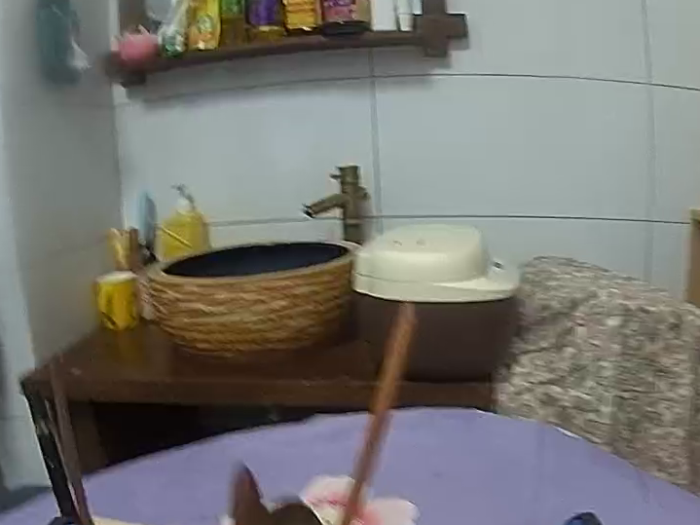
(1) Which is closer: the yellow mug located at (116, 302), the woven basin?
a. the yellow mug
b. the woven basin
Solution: b
